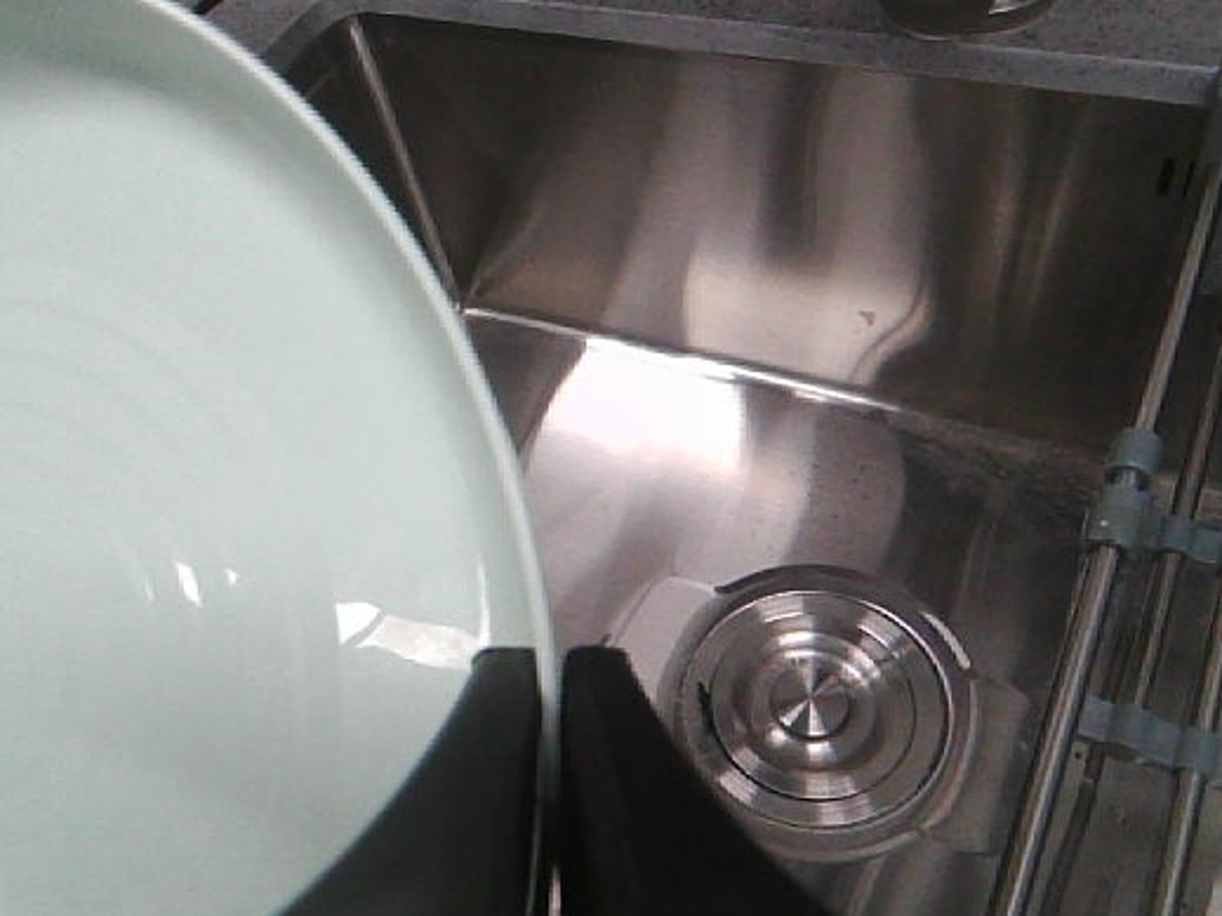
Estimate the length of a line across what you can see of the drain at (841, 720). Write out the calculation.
Actual span ≈ 12.8 cm
Edges: (718, 608), (940, 809)
Apparent span = √((940 - 718)² + (809 - 608)²) = 299 px
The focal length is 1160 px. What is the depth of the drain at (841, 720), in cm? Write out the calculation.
Depth = focal length · actual span / apparent span = 1160 · 12.8 / 299 = 49.7 cm
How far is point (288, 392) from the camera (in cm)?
16.8
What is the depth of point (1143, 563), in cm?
33.0
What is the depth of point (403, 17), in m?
0.57
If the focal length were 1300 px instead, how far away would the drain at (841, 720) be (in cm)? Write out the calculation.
Depth = focal length · actual span / apparent span = 1300 · 12.8 / 299 = 55.7 cm
